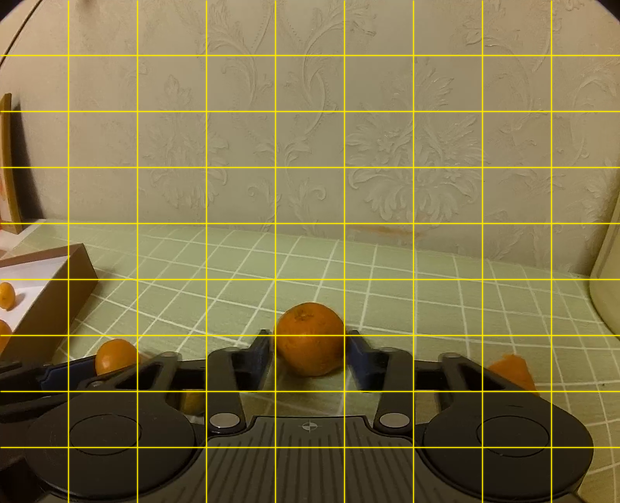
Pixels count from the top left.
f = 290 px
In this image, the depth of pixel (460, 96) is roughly 198 millimeters.
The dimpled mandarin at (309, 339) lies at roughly 132 millimeters from the camera.
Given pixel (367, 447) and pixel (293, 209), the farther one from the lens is pixel (293, 209).
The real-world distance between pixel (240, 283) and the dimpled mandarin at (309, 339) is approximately 121 millimeters.
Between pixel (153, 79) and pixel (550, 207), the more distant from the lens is pixel (153, 79).
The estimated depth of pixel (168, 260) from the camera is 270 millimeters.
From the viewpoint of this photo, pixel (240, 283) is 237 millimeters away.
